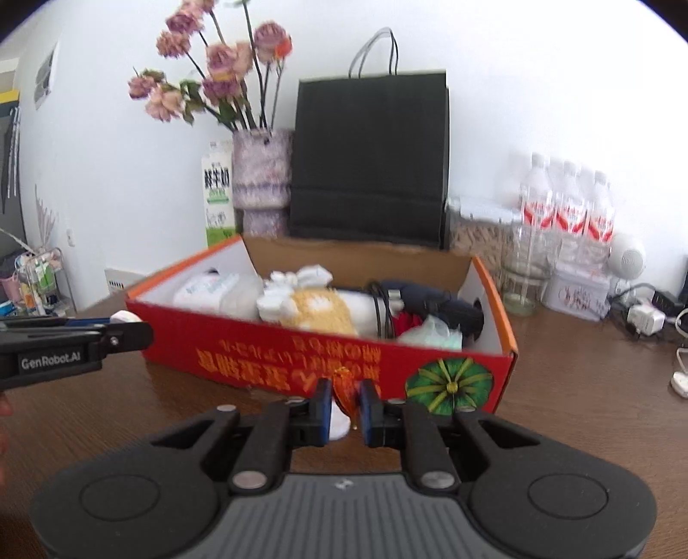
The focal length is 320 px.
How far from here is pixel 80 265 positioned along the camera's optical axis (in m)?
1.151

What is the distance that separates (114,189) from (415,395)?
1.186 m

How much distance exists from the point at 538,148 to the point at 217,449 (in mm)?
611

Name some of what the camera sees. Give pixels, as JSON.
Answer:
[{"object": "white cap", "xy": [338, 423]}]

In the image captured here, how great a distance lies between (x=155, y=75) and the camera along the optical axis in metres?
0.430

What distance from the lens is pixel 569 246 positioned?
1.432 ft

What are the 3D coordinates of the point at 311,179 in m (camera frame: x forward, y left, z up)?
(0.503, 0.057, 0.219)

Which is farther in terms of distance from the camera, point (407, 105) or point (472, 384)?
point (407, 105)

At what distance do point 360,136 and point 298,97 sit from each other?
13.8 cm

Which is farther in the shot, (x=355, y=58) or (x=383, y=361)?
(x=355, y=58)

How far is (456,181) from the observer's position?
1.706 feet

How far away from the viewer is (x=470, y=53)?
1.313 ft

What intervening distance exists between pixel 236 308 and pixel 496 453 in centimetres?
25.8

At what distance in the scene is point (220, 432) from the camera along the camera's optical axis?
0.073 meters

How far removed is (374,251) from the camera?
1.335ft

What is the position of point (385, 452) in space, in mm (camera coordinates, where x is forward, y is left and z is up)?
(202, -28, -97)

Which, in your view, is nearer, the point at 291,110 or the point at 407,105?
the point at 407,105

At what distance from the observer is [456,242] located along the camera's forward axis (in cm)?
45.8
